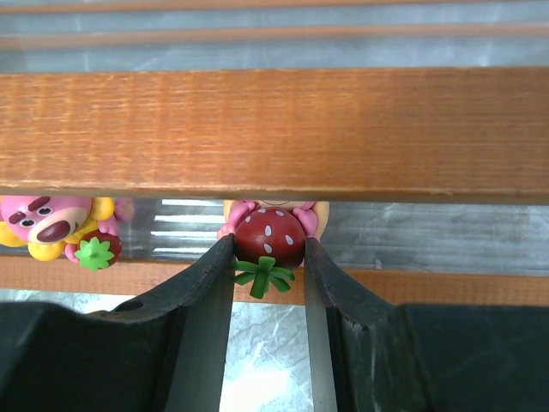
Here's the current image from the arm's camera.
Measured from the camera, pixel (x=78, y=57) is 23.1 cm away.
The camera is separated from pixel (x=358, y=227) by 20.4 cm.
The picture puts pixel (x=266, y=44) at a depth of 22.1 cm.
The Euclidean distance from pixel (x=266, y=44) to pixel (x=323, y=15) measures 4.2 cm.
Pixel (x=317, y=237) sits 16.2 cm from the camera.
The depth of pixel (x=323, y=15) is 21.9 cm.
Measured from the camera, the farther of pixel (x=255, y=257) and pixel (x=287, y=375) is pixel (x=287, y=375).
